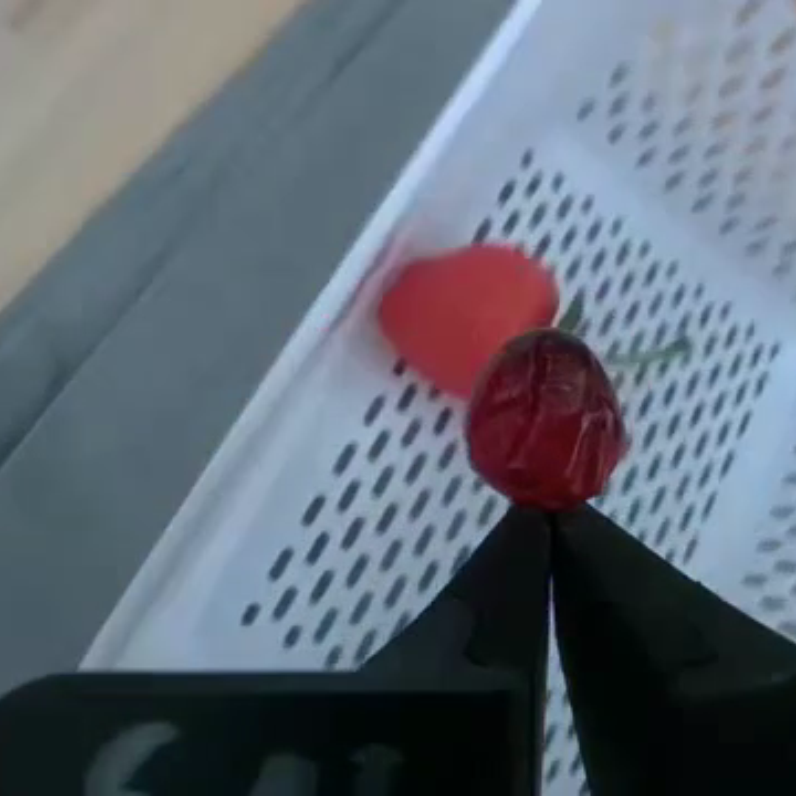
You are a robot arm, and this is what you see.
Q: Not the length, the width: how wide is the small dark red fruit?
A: About 2.2 cm across.
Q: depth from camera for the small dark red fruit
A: Depth: 9.2 cm.
